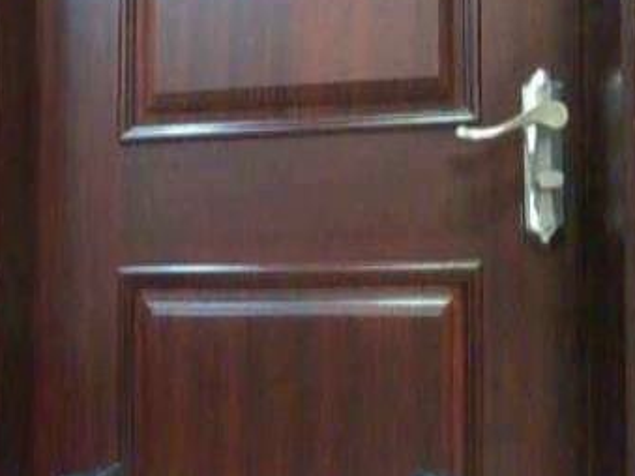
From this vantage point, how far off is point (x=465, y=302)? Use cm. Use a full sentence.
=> Point (x=465, y=302) is at a depth of 76.4 cm.
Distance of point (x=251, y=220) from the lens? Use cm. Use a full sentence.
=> The depth of point (x=251, y=220) is 78.1 cm.
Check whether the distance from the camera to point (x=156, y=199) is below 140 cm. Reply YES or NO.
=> YES
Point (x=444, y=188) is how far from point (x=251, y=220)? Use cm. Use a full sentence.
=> Going straight from point (x=251, y=220) to point (x=444, y=188) covers 24.0 cm.
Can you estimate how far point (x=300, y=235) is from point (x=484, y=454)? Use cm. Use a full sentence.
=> The actual distance between point (x=484, y=454) and point (x=300, y=235) is close to 29.7 cm.
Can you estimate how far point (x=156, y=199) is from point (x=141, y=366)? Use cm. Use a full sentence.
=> The segment joining point (x=141, y=366) and point (x=156, y=199) has a length of 16.6 cm.
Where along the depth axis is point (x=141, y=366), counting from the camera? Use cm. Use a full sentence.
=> Point (x=141, y=366) is at a depth of 77.2 cm.
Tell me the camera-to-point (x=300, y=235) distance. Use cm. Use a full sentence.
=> Point (x=300, y=235) appears at a camera distance of 77.7 cm.
